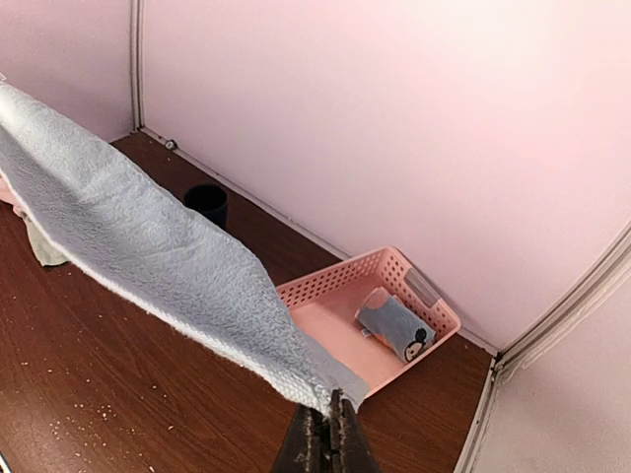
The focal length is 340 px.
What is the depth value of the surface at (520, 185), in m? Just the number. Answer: 0.455
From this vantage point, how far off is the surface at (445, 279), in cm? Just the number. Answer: 61.4
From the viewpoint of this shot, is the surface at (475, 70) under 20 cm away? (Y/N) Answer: N
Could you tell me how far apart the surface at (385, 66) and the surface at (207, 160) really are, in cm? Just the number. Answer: 53.2
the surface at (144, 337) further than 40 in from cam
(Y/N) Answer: N
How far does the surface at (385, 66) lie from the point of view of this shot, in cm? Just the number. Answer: 48.3
